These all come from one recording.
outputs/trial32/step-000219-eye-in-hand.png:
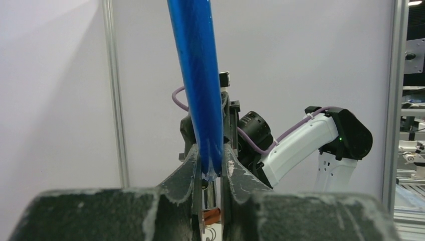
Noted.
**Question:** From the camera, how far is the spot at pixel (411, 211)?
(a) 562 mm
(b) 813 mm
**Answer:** b

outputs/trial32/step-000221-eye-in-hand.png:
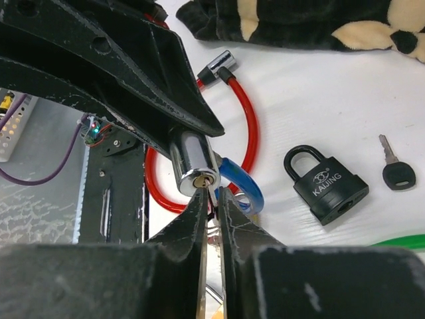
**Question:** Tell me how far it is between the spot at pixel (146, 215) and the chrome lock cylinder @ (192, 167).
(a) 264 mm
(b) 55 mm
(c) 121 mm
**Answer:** a

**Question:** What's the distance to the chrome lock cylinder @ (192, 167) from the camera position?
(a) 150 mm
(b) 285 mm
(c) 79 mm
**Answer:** a

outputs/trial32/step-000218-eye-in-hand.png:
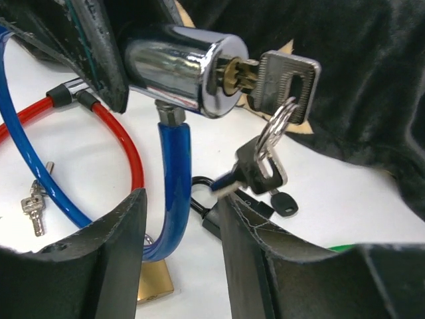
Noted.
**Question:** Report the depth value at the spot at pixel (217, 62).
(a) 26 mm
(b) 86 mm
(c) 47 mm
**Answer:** b

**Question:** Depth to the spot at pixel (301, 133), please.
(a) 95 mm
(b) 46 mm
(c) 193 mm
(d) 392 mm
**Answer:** d

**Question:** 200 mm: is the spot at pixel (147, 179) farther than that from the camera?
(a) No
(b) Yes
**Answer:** b

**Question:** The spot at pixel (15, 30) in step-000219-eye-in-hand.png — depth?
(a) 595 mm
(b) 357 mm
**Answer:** a

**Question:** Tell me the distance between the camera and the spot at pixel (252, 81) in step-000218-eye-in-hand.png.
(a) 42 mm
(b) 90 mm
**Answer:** b

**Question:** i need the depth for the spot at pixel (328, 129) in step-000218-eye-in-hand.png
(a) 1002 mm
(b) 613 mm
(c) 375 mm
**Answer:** c

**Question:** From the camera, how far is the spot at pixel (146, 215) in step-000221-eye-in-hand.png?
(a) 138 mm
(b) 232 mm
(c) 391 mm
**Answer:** c

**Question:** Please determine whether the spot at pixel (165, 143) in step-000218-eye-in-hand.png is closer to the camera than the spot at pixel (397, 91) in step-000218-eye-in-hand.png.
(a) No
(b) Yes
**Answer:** b

